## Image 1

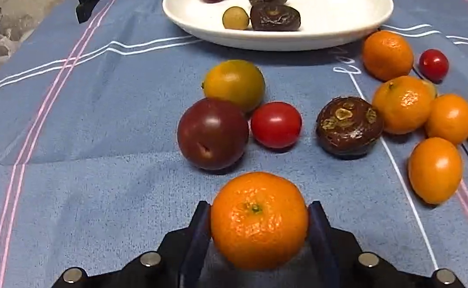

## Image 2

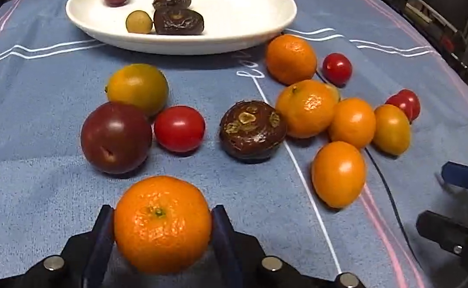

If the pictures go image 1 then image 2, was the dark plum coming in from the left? no
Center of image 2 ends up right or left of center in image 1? right
